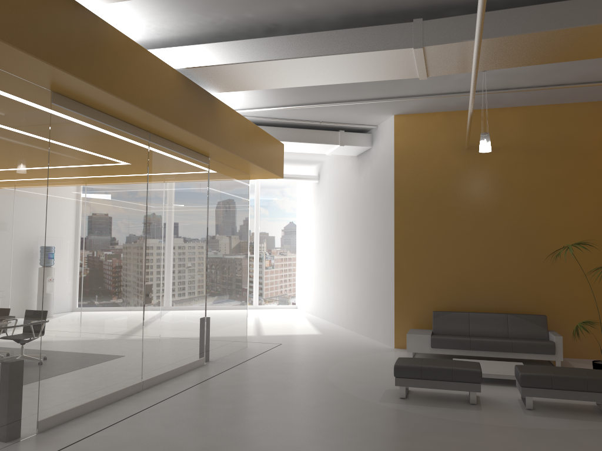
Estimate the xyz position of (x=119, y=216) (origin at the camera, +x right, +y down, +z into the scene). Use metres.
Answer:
(-2.14, -0.10, 6.14)

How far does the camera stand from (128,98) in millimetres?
5477

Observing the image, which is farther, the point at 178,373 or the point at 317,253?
the point at 317,253

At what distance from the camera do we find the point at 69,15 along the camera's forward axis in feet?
15.2

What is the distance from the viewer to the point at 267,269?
57.6 feet

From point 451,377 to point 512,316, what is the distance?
3.48 m

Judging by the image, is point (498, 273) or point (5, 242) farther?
point (498, 273)

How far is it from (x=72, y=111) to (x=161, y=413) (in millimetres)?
3319

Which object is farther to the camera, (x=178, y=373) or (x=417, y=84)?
(x=417, y=84)

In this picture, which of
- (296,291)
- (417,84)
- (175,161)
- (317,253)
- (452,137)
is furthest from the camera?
(296,291)

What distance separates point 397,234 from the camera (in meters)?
10.0

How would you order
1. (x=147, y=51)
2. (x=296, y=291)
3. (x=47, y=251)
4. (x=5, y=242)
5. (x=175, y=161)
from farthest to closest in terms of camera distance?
1. (x=296, y=291)
2. (x=175, y=161)
3. (x=147, y=51)
4. (x=47, y=251)
5. (x=5, y=242)

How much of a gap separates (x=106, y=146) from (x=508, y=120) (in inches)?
280

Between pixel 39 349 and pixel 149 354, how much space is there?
75.3 inches

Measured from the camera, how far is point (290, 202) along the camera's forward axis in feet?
58.7

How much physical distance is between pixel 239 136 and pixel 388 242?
378cm

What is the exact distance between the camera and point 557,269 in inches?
361

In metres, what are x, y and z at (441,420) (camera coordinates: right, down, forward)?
(1.46, 2.03, 5.42)

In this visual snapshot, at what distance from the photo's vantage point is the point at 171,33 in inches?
260

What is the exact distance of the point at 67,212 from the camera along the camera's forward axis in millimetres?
5306

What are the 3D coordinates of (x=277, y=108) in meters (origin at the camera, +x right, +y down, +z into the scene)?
(-0.43, -2.17, 9.68)

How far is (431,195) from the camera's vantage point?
9.87 meters

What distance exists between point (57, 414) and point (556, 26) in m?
6.37
